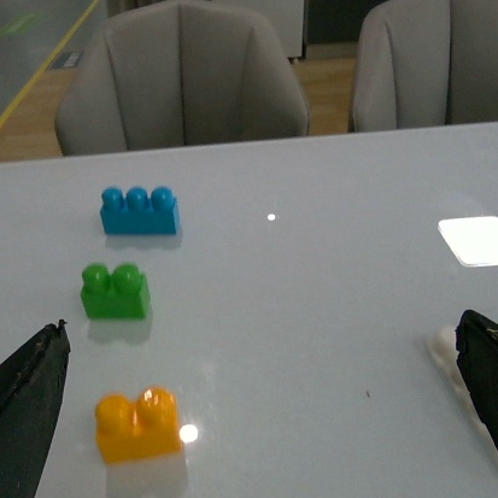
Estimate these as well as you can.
Query: Would it be wrong to deny that the blue brick near (134,214) is to the left of the smooth white square, from the camera's perspective? Return JSON.
Result: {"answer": "yes"}
Query: Which way, rightward or leftward in the camera's view, must the green brick near (117,296) be slid to knock into the smooth white square? Return JSON.
Result: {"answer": "rightward"}
Query: Which way, left or right, should the blue brick near (134,214) be pushed, as seen from the camera, to bring it to the middle of the picture? Return JSON.
Result: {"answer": "right"}
